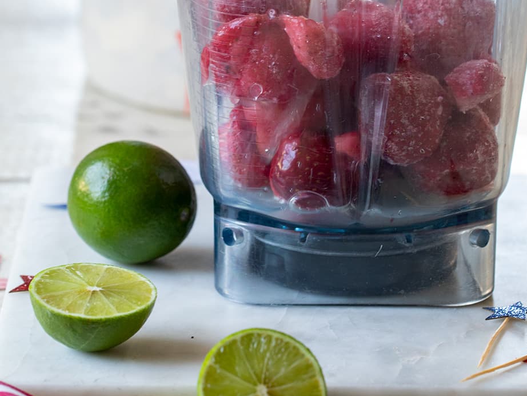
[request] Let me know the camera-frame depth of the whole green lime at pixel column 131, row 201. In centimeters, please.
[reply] 72.1 centimetres
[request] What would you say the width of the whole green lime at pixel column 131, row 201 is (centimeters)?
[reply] 5.0 centimetres
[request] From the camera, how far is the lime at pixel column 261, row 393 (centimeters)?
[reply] 63.6 centimetres
